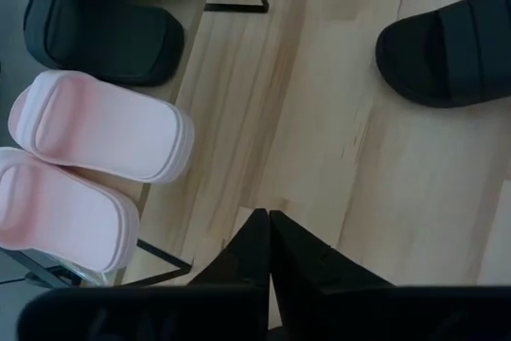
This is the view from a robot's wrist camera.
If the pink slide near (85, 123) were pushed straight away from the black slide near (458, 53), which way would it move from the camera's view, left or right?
left

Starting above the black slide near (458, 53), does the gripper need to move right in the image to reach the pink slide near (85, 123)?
no

